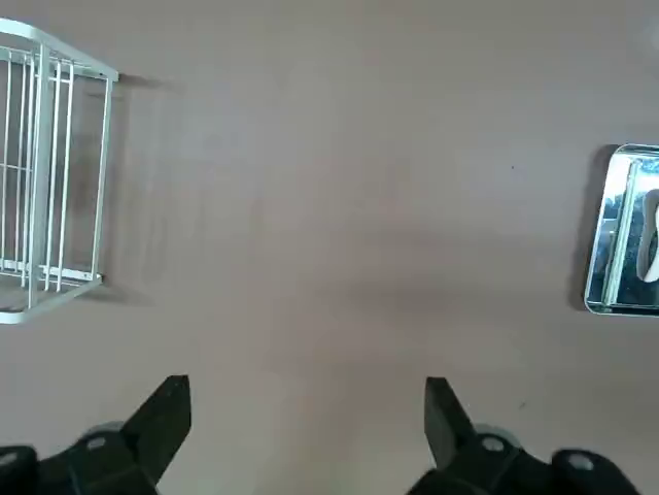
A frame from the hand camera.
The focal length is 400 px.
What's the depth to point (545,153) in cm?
That's 60.6 cm.

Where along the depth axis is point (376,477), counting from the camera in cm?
Approximately 68.7 cm.

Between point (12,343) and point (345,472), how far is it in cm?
It's about 58.2 cm.

